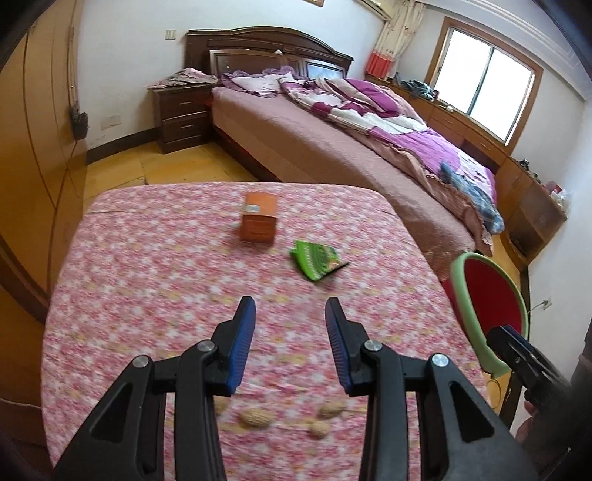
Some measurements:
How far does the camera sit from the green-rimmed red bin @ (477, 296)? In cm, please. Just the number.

39

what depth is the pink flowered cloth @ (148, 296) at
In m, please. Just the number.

0.21

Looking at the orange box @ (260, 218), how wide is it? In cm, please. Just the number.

4

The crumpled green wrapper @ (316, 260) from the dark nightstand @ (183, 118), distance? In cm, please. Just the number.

166

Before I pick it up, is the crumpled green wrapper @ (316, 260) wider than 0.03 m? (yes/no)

yes

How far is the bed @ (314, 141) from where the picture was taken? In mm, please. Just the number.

921

